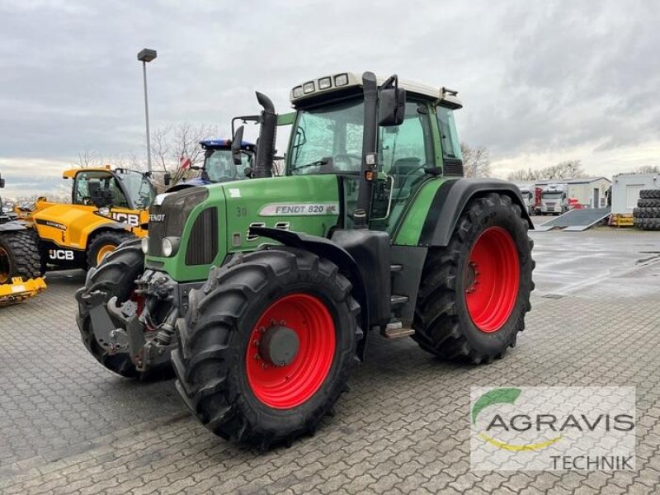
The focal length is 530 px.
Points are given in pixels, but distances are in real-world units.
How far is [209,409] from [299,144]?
2.64 metres

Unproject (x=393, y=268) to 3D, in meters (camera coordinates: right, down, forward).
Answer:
(0.53, 0.17, 4.34)

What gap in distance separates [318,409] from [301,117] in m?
2.65

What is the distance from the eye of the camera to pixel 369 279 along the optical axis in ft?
13.0

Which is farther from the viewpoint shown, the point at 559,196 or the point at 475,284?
the point at 559,196

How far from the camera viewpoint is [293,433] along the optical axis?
10.8ft

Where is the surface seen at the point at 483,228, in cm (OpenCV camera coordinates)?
(138, -17, 475)

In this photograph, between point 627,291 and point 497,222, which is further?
point 627,291

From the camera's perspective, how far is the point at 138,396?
421 centimetres

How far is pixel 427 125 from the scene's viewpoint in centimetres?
481

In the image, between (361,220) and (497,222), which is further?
(497,222)

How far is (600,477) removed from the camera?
2.92 meters

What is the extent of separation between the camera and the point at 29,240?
846cm

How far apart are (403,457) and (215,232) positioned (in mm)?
1935

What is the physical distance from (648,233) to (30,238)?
22.7 metres

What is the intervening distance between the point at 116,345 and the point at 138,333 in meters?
0.36

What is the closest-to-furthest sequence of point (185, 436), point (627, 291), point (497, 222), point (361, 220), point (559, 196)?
1. point (185, 436)
2. point (361, 220)
3. point (497, 222)
4. point (627, 291)
5. point (559, 196)

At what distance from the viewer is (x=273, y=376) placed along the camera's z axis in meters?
3.49

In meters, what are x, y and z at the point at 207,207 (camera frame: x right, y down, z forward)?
(-0.85, -0.28, 3.67)

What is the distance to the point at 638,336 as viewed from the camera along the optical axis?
585 cm

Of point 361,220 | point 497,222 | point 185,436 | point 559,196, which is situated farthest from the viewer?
point 559,196

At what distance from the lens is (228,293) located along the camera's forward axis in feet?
9.91

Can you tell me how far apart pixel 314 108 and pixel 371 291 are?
71.4 inches
